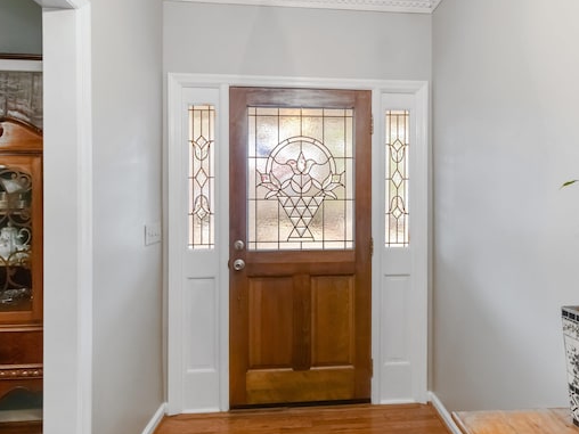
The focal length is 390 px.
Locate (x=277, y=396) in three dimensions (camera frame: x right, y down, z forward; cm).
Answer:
(-7, 120, 264)

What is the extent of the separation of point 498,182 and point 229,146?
162 centimetres

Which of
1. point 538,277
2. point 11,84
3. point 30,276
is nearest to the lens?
point 538,277

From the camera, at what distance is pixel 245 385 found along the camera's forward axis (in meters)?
2.64

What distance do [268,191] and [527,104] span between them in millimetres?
1583

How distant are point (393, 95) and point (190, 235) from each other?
166 centimetres

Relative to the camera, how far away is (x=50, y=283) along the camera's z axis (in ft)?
5.19

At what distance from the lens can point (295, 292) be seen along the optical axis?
2.64 m

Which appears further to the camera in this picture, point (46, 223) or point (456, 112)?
point (456, 112)

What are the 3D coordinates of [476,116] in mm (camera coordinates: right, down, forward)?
(982, -525, 1976)

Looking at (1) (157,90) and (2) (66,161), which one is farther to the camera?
(1) (157,90)

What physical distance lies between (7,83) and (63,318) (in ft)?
5.18

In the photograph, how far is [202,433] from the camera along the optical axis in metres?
2.41

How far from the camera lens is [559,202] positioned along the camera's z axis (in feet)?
4.45

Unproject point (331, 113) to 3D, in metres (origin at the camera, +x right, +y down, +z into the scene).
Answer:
(0.29, -0.70, 2.63)

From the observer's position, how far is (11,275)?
1.96 m

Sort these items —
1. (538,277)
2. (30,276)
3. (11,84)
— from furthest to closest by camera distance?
(11,84) > (30,276) > (538,277)

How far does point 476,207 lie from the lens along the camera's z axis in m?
1.98

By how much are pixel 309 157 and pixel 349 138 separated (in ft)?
1.00

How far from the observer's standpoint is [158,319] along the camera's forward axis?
2547 mm

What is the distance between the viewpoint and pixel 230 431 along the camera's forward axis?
7.94 ft

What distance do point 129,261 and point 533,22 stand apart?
2.13 metres

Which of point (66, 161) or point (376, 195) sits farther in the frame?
point (376, 195)
